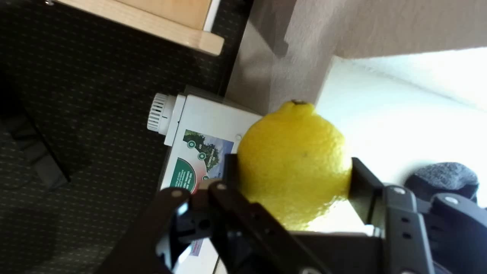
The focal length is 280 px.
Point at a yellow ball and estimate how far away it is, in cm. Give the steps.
Location: (295, 161)
Edge pixels: (258, 120), (328, 210)
Size in the image = √((328 - 258)² + (210 - 120)²) = 114 px
Actual size ≈ 6.0 cm
Distance from the camera = focal length · actual size / size in the image = 280 · 6.0 / 114 = 14.7 cm
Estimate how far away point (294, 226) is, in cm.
14.0
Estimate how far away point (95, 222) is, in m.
1.022
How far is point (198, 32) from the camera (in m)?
0.289
